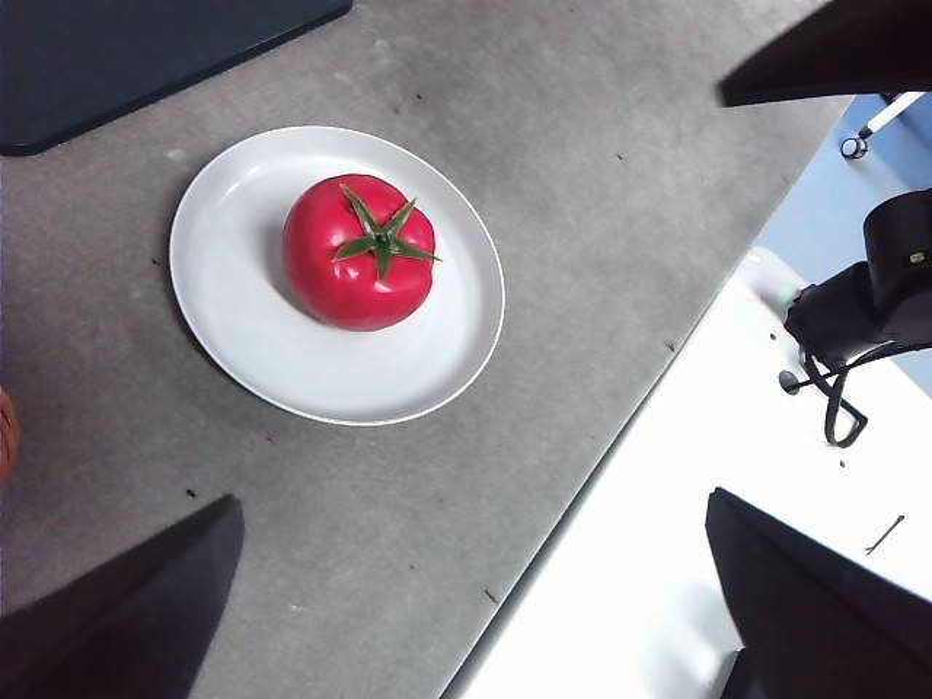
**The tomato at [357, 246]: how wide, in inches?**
3.0

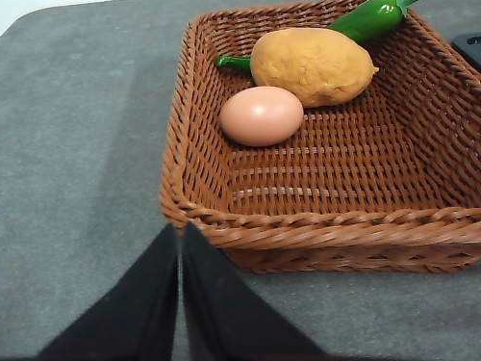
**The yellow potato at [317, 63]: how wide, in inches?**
2.4

